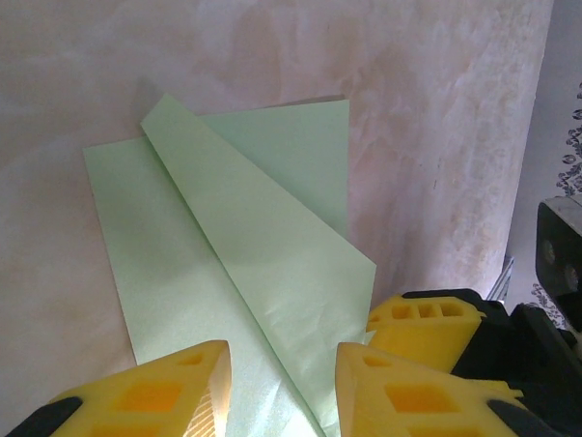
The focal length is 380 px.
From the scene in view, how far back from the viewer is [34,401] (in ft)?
0.256

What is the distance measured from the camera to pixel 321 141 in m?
0.140

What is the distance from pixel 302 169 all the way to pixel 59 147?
0.261ft

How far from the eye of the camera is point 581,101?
495 millimetres

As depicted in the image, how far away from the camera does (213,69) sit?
0.097 meters

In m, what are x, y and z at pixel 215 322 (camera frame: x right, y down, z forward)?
(-0.023, 0.032, 0.117)

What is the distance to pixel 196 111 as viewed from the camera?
9.5 centimetres

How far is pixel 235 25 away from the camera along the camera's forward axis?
3.90 inches

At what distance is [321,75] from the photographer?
13.2cm

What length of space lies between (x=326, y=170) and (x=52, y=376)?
107 millimetres

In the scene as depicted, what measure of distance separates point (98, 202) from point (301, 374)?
4.49 inches

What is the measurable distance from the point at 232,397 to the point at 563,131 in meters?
0.573

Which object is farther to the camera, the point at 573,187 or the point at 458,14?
the point at 573,187

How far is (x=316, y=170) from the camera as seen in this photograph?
0.141 m

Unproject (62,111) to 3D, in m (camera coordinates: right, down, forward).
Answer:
(-0.044, -0.021, 0.071)

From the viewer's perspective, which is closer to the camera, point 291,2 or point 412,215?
point 291,2

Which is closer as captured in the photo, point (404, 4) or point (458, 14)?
point (404, 4)

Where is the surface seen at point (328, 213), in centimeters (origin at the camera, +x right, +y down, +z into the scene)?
(1.5, -0.2, 15.4)

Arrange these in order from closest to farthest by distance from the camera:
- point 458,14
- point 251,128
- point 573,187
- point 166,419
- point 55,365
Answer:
point 166,419, point 55,365, point 251,128, point 458,14, point 573,187

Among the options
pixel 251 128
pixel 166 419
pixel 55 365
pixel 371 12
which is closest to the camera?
pixel 166 419

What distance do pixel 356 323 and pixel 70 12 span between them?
15.9 centimetres

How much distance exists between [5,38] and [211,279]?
0.073 meters

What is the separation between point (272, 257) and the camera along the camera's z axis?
0.427ft
